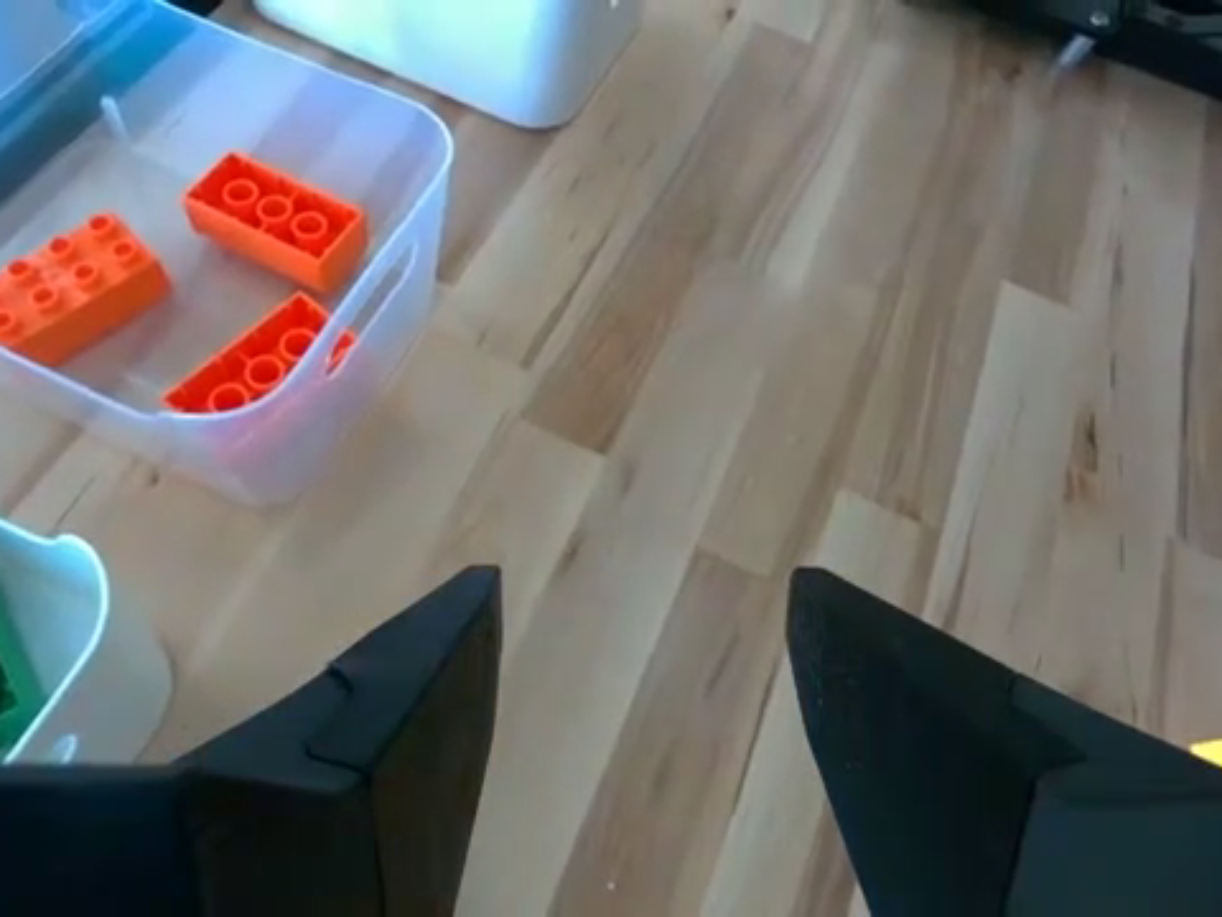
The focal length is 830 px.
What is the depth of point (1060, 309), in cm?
38.5
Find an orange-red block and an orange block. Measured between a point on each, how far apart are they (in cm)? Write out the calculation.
Orange-red block: at (240, 373), depth ≈ 30.1 cm
Orange block: at (77, 289), depth ≈ 30.2 cm
Difference across the image ≈ 6.9 cm
Depth difference = 30.2 − 30.1 = 0.1 cm
Straight-line distance = √(difference across the image² + depth difference²) = √(6.9² + 0.1²) = 6.9 cm
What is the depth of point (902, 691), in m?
0.076
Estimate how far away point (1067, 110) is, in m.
0.451
